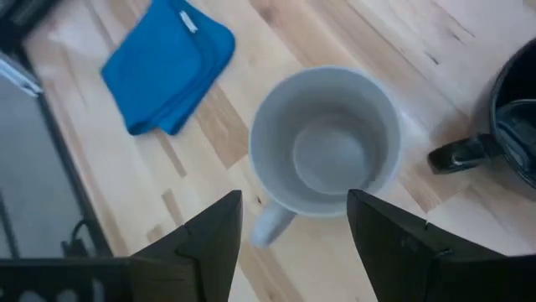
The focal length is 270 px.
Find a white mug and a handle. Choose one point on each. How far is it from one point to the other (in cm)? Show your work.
White mug: at (327, 137), depth: about 27.3 cm
Handle: at (274, 219), depth: about 18.8 cm
Gap across the image: about 8.2 cm
Depth gap = 27.3 - 18.8 = 8.5 cm
Total distance = sqrt(gap across the image^2 + depth gap^2) = sqrt(8.2^2 + 8.5^2) = 11.8 cm
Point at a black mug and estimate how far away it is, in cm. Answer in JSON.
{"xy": [516, 143], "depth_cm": 21.8}
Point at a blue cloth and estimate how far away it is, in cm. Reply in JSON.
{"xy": [162, 68], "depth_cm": 33.6}
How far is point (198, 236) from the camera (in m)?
0.068
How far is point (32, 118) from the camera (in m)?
0.420
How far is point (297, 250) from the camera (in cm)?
26.8
